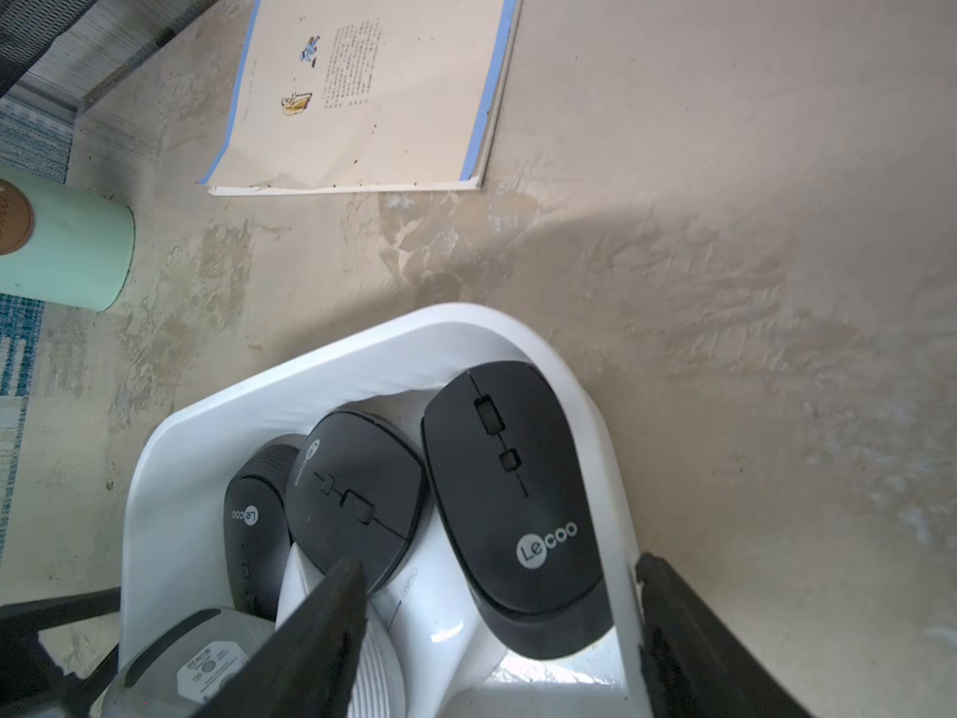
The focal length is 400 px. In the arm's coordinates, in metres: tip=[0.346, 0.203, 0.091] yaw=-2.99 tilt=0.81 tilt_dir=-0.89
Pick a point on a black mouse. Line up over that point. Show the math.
Black mouse: at (510, 497)
Where the gripper would land: (551, 556)
Error right in the picture ≈ -0.014 m
Error up in the picture ≈ 0.015 m
Picture right, in the arm's axes = (cos(yaw), sin(yaw)) = (cos(-2.99), sin(-2.99)) = (-0.989, -0.151)
Picture up, in the arm's axes = (-sin(yaw), cos(yaw)) = (0.151, -0.989)
Move = error right · picture right + error up · picture up = -0.014 · (-0.989, -0.151) + 0.015 · (0.151, -0.989) = (0.016, -0.013) m
New position = tip + move = (0.346, 0.203) + (0.016, -0.013) = (0.362, 0.190) m
Length of the move = √(0.016² + (-0.013)²) = 0.021 m
Lined up to begin with (within 0.02 m)? 0.021 ≥ 0.02, so no
